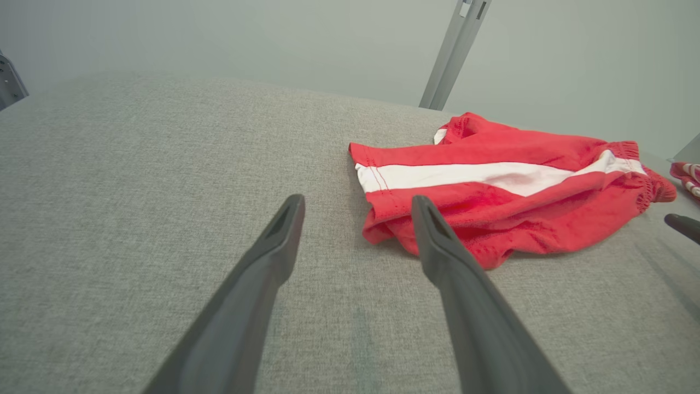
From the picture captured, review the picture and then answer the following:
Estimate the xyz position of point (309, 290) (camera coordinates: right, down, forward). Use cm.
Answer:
(-2.3, 5.8, 15.2)

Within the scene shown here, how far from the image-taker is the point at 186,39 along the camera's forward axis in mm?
551

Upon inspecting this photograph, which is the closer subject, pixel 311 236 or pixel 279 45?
pixel 311 236

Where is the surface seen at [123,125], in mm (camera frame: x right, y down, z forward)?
(-202, -57, 229)

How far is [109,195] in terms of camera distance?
172 millimetres

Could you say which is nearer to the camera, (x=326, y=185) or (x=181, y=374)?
(x=181, y=374)

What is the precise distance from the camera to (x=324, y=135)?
267 millimetres

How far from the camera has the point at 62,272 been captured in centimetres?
13.3

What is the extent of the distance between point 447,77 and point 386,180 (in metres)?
0.591

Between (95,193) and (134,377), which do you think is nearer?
(134,377)

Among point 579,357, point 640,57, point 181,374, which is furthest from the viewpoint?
point 640,57

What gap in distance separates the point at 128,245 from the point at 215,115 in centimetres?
15.6

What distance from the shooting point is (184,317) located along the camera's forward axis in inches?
5.13

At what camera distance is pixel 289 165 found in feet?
0.735

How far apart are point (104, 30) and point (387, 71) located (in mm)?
615

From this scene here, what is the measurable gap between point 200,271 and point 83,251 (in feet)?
0.221

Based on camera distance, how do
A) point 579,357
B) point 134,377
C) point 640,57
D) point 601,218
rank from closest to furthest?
point 134,377 → point 579,357 → point 601,218 → point 640,57

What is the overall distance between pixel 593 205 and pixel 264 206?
27.3 centimetres

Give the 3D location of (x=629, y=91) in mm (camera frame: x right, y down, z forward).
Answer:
(810, -281, 728)

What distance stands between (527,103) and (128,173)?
2.878ft

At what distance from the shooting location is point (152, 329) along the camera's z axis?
124 millimetres

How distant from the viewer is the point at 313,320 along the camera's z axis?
0.141m

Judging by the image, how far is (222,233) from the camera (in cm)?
16.7
